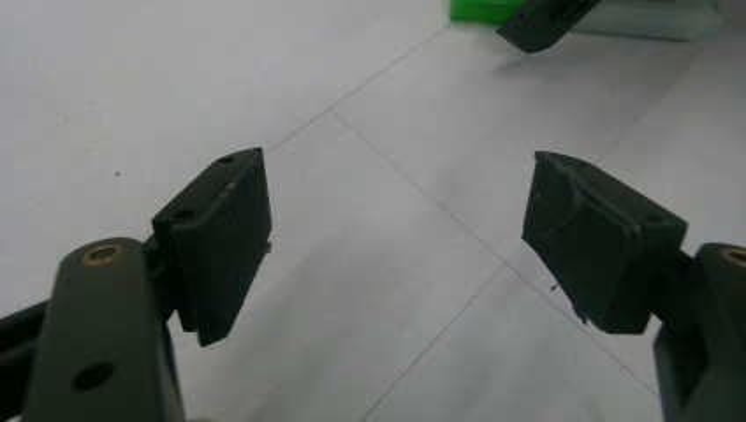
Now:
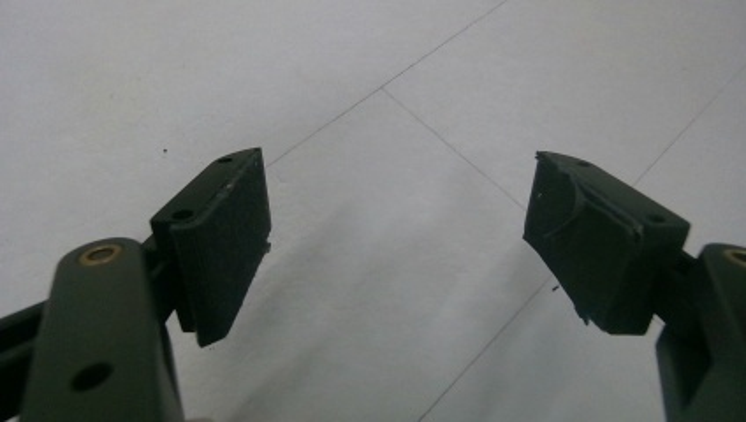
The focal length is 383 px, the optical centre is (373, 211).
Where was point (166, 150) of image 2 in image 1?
[118, 173]
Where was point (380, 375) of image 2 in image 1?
[319, 386]
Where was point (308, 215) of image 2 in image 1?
hidden
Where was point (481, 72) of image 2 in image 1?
[425, 93]
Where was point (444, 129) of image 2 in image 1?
[387, 148]
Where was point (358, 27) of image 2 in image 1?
[309, 50]
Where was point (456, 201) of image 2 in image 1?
[397, 217]
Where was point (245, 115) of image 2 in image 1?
[197, 137]
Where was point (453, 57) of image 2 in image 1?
[398, 78]
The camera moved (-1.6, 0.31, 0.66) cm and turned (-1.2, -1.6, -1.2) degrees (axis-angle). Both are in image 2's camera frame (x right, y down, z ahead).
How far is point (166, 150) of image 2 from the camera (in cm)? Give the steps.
In image 1: (118, 173)
Lens distortion: small
With the camera's turn undone = (118, 173) rotated by (1.2, 1.6, 1.2) degrees = (133, 160)
Shift in x = 133 − 166 = -33 px
Pixels from centre = 133 − 373 = -240 px
Depth = (focal length × move right − pixels from centre × move ahead) / shift = (383 × (-1.6) − (-240) × 0.66) / (-33) = (-612.8 − (-158.4)) / (-33) = -454.4 / (-33) = 13.8 cm
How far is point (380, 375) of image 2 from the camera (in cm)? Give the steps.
In image 1: (319, 386)
Lens distortion: small
With the camera's turn undone = (319, 386) rotated by (1.2, 1.6, 1.2) degrees = (327, 375)
Shift in x = 327 − 380 = -53 px
Pixels from centre = 327 − 373 = -46 px
Depth = (focal length × move right − pixels from centre × move ahead) / shift = (383 × (-1.6) − (-46) × 0.66) / (-53) = (-612.8 − (-30.36)) / (-53) = -582.44 / (-53) = 11.0 cm
